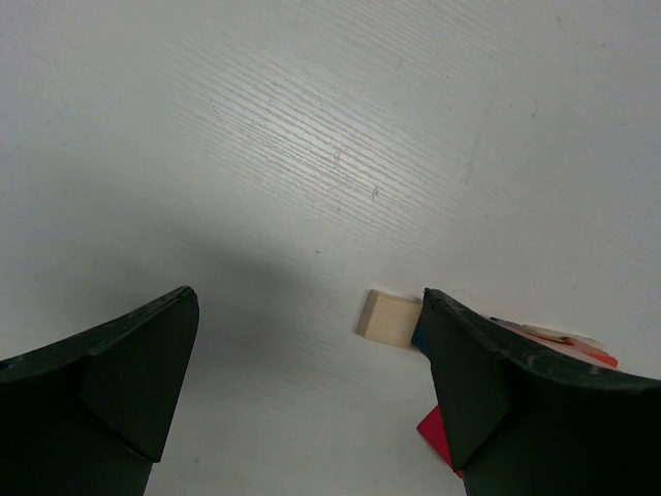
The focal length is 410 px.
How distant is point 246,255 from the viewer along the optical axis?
24.7 cm

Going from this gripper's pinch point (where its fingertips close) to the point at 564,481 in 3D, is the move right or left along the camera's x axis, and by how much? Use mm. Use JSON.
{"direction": "right", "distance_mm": 45}

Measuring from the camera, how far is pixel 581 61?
26.8cm

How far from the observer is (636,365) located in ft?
1.031

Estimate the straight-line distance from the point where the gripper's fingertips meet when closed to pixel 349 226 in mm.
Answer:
113

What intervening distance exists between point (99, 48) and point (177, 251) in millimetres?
117

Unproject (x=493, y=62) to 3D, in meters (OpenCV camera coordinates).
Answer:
(0.109, -0.121, 0.257)

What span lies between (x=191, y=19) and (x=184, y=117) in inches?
2.08

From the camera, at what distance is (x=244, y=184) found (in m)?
0.240

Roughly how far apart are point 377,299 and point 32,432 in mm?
203

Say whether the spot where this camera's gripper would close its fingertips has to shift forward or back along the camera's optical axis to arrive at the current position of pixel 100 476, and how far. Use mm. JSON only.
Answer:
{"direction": "back", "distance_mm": 62}

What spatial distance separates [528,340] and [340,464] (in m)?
0.228

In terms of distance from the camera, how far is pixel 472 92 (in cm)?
25.7

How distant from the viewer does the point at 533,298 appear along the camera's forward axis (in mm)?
288

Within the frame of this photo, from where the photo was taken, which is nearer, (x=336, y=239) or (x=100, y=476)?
(x=100, y=476)

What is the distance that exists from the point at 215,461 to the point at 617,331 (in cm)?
30.8

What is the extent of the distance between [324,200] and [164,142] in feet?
0.322

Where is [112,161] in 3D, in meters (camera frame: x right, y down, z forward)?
(-0.118, -0.050, 0.225)

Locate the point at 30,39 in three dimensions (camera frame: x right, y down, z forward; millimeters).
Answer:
(-152, -110, 209)

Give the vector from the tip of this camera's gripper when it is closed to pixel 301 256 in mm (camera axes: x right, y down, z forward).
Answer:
(-8, -14, 104)

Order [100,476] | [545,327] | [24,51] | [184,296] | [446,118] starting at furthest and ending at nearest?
[545,327]
[446,118]
[24,51]
[184,296]
[100,476]

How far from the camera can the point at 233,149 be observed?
23.6 centimetres

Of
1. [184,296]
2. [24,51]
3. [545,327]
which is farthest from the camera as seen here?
[545,327]

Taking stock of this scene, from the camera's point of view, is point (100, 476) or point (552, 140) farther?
point (552, 140)

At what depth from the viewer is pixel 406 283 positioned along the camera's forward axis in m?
0.269

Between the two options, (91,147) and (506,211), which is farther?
(506,211)

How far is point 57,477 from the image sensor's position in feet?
0.249
